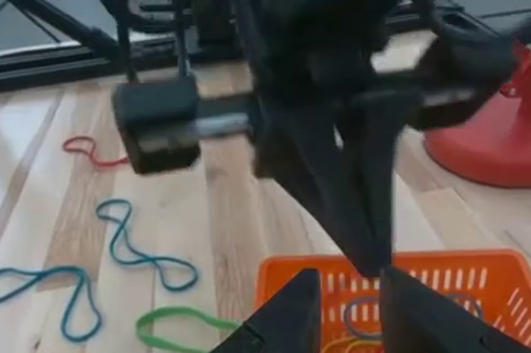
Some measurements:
- you're the gripper. is the slotted bright orange plastic bin located at (487, 275) less than 330 millimetres from your fingertips? Write 1 for yes and 0 for no.
- 1
